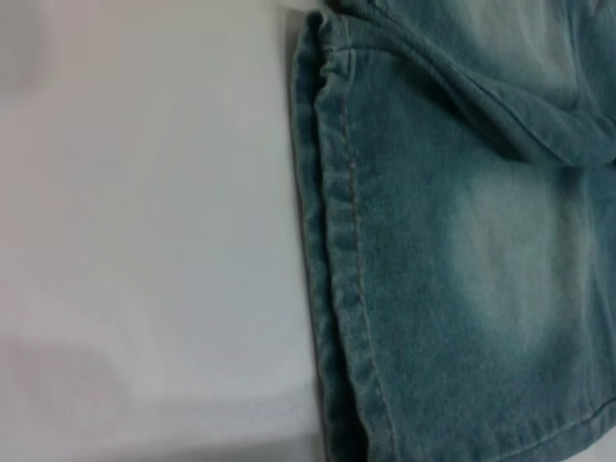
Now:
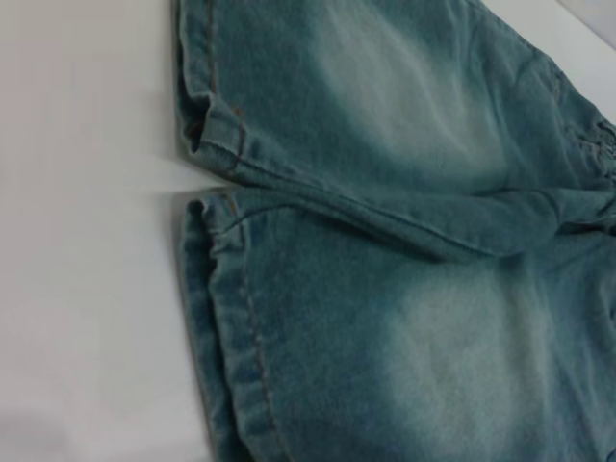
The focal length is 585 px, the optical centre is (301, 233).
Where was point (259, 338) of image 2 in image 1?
[353, 165]
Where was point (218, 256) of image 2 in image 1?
[328, 74]
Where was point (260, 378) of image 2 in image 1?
[351, 201]
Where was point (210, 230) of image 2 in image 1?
[324, 46]
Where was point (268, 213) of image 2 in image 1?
[370, 53]
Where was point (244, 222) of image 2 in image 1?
[353, 52]
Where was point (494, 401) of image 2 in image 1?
[536, 299]
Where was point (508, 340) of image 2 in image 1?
[556, 250]
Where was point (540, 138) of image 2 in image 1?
[607, 76]
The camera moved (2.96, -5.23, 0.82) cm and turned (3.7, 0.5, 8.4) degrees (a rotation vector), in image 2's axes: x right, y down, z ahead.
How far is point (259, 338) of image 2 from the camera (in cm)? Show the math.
In image 1: (353, 165)
Lens distortion: small
With the camera's turn undone = (353, 165) rotated by (-3.7, -0.5, -8.4) degrees = (340, 197)
Shift in y = 197 - 338 = -141 px
Pixels from centre = 197 - 233 = -36 px
Depth = (focal length * move down - pixels from centre * move ahead) / shift = (585 * (-5.23) - (-36) * 0.82) / (-141) = (-3059.55 - (-29.52)) / (-141) = -3030.03 / (-141) = 21.5 cm
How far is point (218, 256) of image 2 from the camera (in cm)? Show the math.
In image 1: (328, 74)
Lens distortion: small
With the camera's turn undone = (328, 74) rotated by (-3.7, -0.5, -8.4) degrees = (302, 112)
Shift in y = 112 - 256 = -144 px
Pixels from centre = 112 - 233 = -121 px
Depth = (focal length * move down - pixels from centre * move ahead) / shift = (585 * (-5.23) - (-121) * 0.82) / (-144) = (-3059.55 - (-99.22)) / (-144) = -2960.33 / (-144) = 20.6 cm
